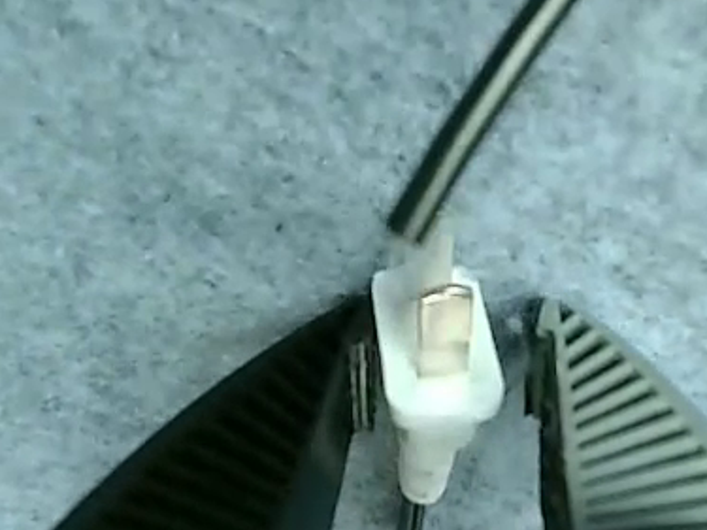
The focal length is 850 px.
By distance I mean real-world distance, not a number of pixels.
**Distance, point (261, 521) to point (48, 161)?**
approx. 6.6cm

**What's the depth of point (48, 161) in this frame?**
approx. 12.8cm

**What's the distance between point (93, 272) and point (38, 359)?**
approx. 2.2cm

**Is point (261, 521) farther from the camera than point (238, 161), or is it the other way around?**
point (238, 161)

**In the actual world, point (187, 266) is how far from point (238, 161)?**
approx. 2.1cm

**Guess how far point (93, 272) is from the lens.**
approx. 13.8cm

**Point (704, 370) — depth?**
approx. 13.7cm

